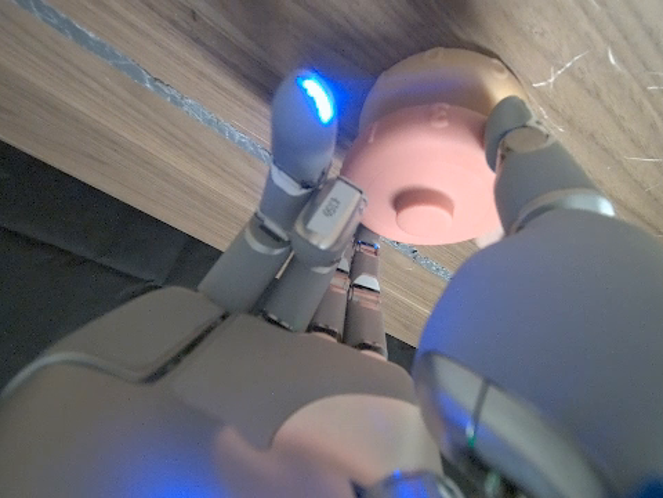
**For the point at 191,228 and the pink disc @ 435,186, whose distance to the camera is larger? Reply in plain English.**
I think the point at 191,228.

**For the point at 80,32 and the point at 247,40, whose distance to the camera is larger? Reply in plain English.**
I think the point at 80,32.

**For the point at 645,26 and the point at 169,186, whose distance to the camera is larger? Reply in plain English.**
I think the point at 169,186.

**For the point at 513,82 and the point at 459,417, whose distance to the camera is larger? Reply in plain English.**
I think the point at 513,82.

**Between the pink disc @ 435,186 and the point at 80,32, what's the distance? No need to be exact. Reply in plain English.**
It's about 235 millimetres.

